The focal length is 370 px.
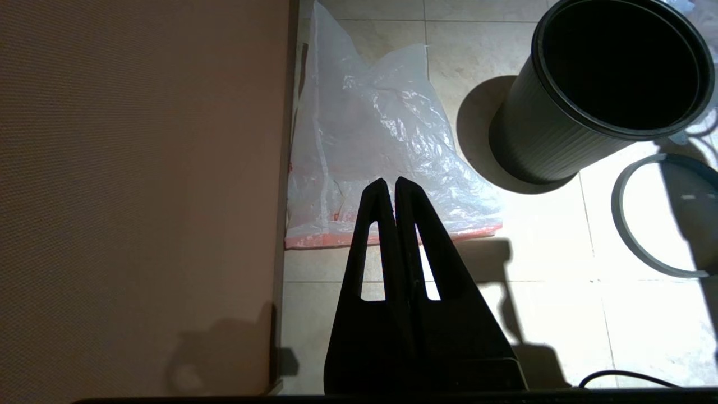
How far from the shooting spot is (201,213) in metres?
0.367

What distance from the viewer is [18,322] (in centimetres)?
17.6

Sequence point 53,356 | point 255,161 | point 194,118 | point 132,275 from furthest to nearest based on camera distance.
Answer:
point 255,161 → point 194,118 → point 132,275 → point 53,356

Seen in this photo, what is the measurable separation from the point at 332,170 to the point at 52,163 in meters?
0.532

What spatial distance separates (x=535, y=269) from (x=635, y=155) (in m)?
0.336

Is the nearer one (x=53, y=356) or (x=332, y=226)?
(x=53, y=356)

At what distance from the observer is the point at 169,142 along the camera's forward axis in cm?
32.2

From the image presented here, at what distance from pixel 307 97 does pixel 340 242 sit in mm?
276

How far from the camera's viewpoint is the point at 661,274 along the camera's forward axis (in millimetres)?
714

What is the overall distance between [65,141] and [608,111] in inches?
32.39

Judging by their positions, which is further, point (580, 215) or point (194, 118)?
point (580, 215)

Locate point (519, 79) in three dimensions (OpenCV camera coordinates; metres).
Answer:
(0.261, -0.203, 0.595)

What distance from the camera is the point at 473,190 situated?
2.206 ft

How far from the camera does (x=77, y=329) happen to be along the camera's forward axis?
0.675 ft

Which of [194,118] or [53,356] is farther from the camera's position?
[194,118]

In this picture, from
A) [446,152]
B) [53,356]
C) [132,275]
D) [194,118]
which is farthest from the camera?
[446,152]

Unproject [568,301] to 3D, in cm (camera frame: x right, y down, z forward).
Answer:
(40.0, 18.1, 69.9)

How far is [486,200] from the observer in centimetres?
67.6

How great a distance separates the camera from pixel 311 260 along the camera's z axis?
2.318 feet

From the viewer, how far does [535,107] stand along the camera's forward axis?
0.555 meters

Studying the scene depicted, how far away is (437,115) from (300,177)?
291 millimetres

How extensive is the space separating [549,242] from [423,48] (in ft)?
1.588

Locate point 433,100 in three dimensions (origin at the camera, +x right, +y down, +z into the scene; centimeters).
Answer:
(15.5, -21.5, 75.6)
